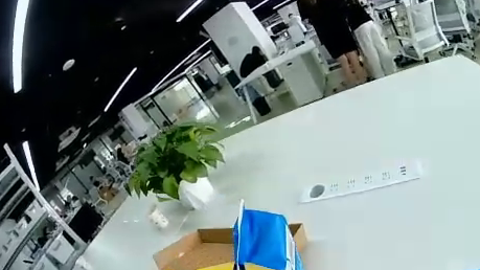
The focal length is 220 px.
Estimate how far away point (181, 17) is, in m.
3.696
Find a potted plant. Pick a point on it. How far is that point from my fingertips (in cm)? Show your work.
Where the fingertips would meet: at (256, 249), depth: about 12.8 cm
Potted plant: at (170, 164), depth: about 69.8 cm
Forward = object depth - fingertip depth = 69.8 - 12.8 = 57.0 cm
Right of the fingertips: about -23.0 cm
Down from the fingertips: about -3.9 cm
Distance = sqrt(forward^2 + right^2 + down^2) = sqrt(57.0^2 + (-23.0)^2 + (-3.9)^2) = 61.6 cm
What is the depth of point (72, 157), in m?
5.023
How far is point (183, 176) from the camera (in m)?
0.673
